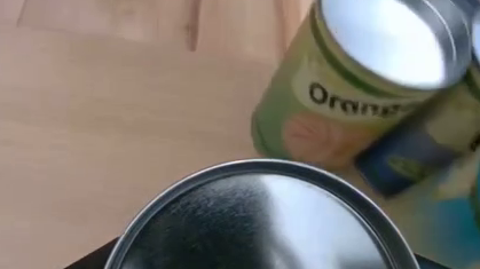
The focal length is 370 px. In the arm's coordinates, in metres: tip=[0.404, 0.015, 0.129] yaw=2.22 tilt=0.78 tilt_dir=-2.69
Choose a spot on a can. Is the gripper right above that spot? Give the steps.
Can: at (380, 47)
Going straight down, the gripper lands at: (249, 249)
Gap right in the picture ≈ 0.056 m
Gap up in the picture ≈ 0.084 m
Picture right, in the arm's axes = (cos(yaw), sin(yaw)) = (cos(2.22), sin(2.22)) = (-0.605, 0.797)
Picture up, in the arm's axes = (-sin(yaw), cos(yaw)) = (-0.797, -0.605)
Move = gap right · picture right + gap up · picture up = 0.056 · (-0.605, 0.797) + 0.084 · (-0.797, -0.605) = (-0.101, -0.006) m
New position = tip + move = (0.404, 0.015) + (-0.101, -0.006) = (0.303, 0.009) m
Distance to move = √((-0.101)² + (-0.006)²) = 0.101 m
Lined up (within 0.02 m)? 0.101 ≥ 0.02, so no
